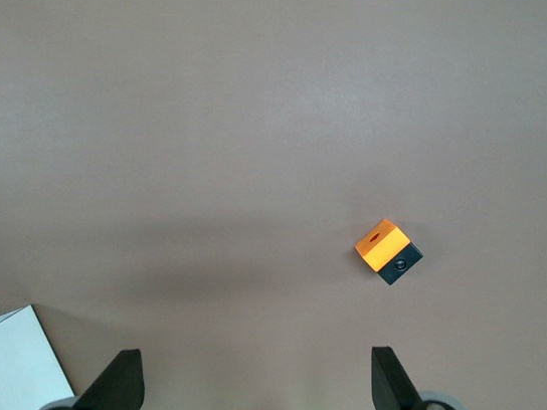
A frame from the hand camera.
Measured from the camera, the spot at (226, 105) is 25 in away.
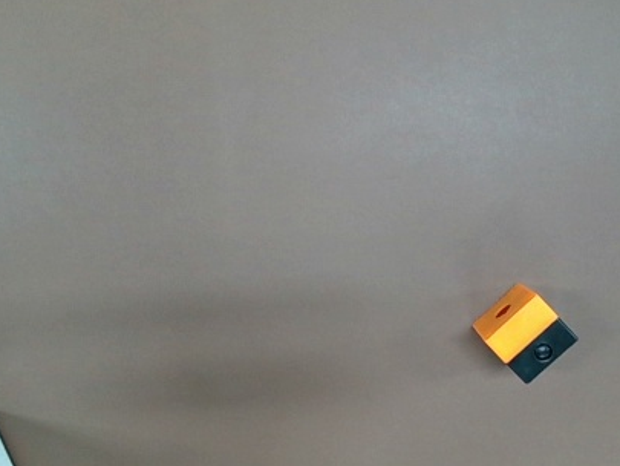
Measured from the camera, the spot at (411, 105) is 25 in away.
